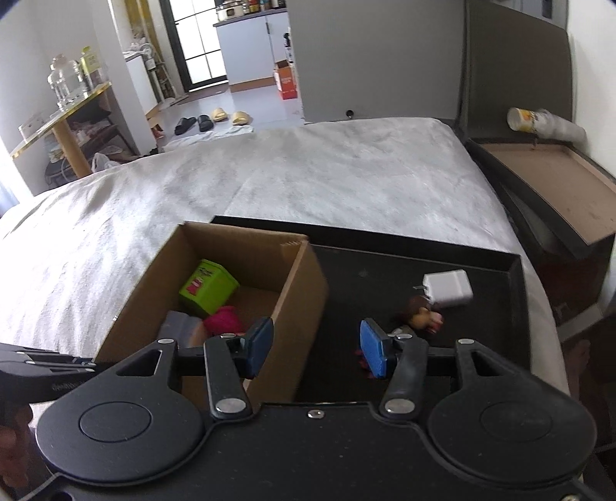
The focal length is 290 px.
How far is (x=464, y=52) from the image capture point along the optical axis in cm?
109.3

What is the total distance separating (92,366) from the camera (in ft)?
0.570

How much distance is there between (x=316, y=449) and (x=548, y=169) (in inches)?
28.88

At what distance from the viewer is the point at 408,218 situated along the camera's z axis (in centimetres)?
38.9

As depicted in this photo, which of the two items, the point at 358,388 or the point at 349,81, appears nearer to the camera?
the point at 358,388

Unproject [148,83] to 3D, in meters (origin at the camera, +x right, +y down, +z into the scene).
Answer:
(-1.770, -1.801, 2.246)

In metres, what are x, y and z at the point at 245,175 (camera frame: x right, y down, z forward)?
(-0.136, -0.152, 0.526)

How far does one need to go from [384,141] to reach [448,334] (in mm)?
403

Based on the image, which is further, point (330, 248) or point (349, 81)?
point (349, 81)

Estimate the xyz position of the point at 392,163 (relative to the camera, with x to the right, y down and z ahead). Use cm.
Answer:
(13.5, -15.9, 47.5)

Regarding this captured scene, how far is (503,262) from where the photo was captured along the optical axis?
29.2cm

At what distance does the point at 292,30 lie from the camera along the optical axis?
1103 mm

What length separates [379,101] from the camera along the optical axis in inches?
55.50

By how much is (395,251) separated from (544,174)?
465mm

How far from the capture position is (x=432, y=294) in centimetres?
28.0

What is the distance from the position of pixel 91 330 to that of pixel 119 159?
1.531 metres

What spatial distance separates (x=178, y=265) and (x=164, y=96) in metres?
3.317

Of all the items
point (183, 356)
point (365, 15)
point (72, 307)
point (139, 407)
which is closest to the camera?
point (139, 407)

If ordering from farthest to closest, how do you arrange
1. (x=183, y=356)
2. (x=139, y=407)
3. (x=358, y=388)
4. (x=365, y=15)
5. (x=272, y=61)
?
(x=272, y=61) → (x=365, y=15) → (x=358, y=388) → (x=183, y=356) → (x=139, y=407)

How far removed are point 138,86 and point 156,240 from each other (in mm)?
2790

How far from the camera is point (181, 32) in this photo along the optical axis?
85.84 inches

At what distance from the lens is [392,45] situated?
45.11 inches

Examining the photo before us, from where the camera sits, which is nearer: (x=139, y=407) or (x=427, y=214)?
(x=139, y=407)
